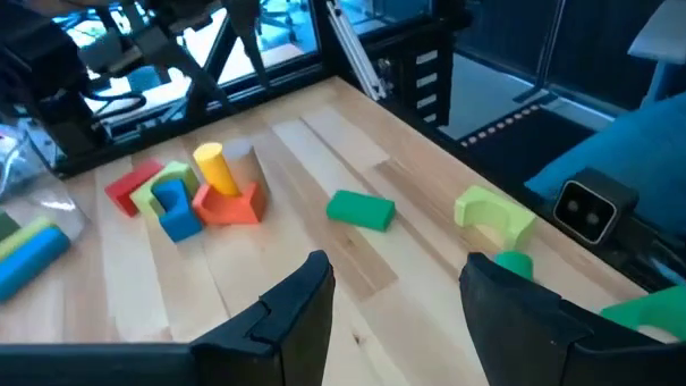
> From the camera's point of view, which way should the gripper move to get away from the yellow cylinder located at (208, 153), right or left?
Right
> If this photo were rotated 90 degrees counterclockwise, would the green block located at (364, 210) be below or above the yellow cylinder located at (208, 153)?
Above
> If a gripper meant to grasp the rightmost of the green block located at (364, 210) or the blue block located at (22, 266) in the image slipped onto the other one, which did it end up grasping?
The blue block
> After rotating the image 180 degrees, would the yellow cylinder located at (208, 153) be shown higher than the blue block located at (22, 266)?
No
